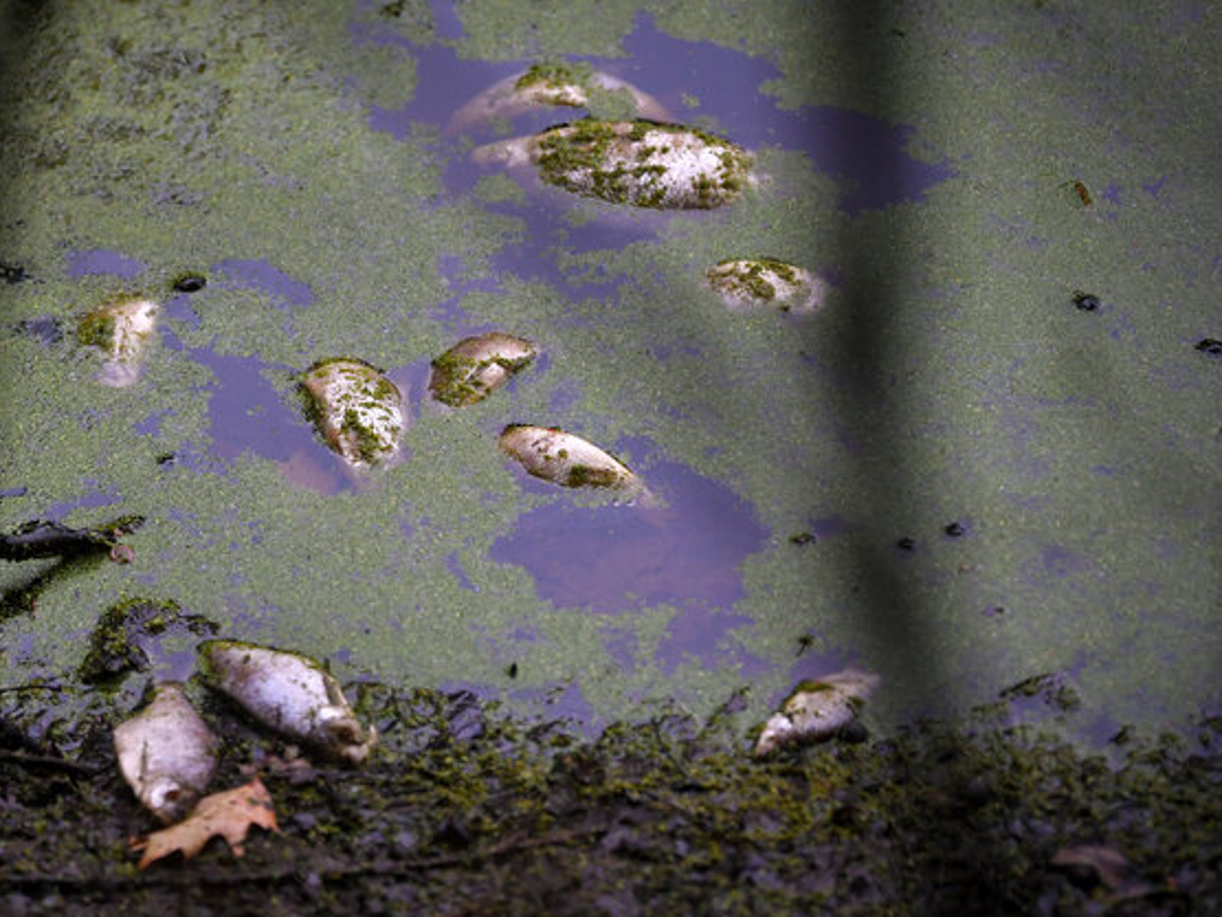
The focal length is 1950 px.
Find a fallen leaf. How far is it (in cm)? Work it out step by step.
Location: (212, 823)
Opposite edges: (132, 849), (269, 801)
Apparent size = √((269 - 132)² + (849 - 801)²) = 145 px
True size ≈ 12.5 cm
Depth = focal length × true size / apparent size = 1950 × 12.5 / 145 = 168.1 cm
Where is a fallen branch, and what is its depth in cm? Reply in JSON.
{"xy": [291, 871], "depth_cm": 164.8}
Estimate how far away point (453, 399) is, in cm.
206.3
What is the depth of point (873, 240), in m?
2.193
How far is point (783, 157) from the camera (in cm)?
231.5
